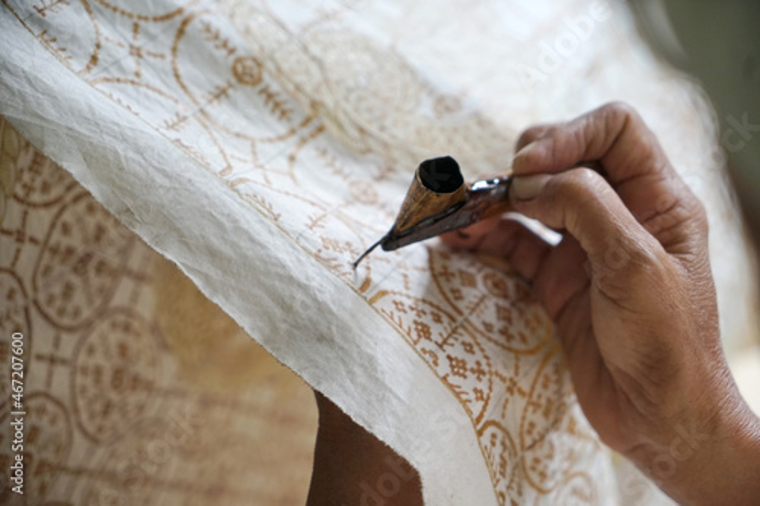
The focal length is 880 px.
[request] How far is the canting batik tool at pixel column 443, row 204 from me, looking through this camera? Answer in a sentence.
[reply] The z-distance from the camera to the canting batik tool at pixel column 443, row 204 is 30.0 cm.
